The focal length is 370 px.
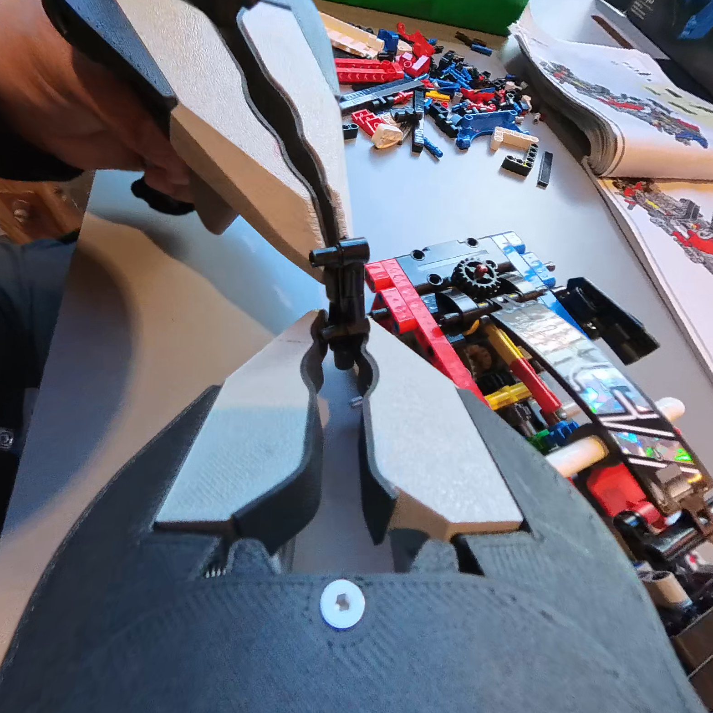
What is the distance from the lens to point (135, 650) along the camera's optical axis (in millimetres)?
44

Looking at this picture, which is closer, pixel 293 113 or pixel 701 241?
pixel 293 113

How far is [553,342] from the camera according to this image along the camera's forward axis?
0.140m

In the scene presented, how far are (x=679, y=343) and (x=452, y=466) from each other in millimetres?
254

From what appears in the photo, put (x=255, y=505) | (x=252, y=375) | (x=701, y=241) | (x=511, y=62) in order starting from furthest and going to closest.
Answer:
(x=511, y=62) > (x=701, y=241) > (x=252, y=375) > (x=255, y=505)

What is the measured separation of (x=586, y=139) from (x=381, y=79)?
20.1cm

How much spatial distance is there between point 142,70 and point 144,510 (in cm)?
11.1

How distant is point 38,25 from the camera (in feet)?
0.422

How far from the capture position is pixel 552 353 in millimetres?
136

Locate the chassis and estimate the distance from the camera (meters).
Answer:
(519, 340), 0.142 meters

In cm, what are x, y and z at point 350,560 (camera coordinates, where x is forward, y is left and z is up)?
(15.2, 0.3, -8.4)

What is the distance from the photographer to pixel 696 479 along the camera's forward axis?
0.118 m

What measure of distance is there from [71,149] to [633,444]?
0.856ft

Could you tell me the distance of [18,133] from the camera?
0.546 ft

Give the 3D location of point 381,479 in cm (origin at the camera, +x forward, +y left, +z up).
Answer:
(7.2, -0.5, -2.4)

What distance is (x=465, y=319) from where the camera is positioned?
0.508 feet

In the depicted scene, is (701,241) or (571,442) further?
(701,241)

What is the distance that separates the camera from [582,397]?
4.92 inches
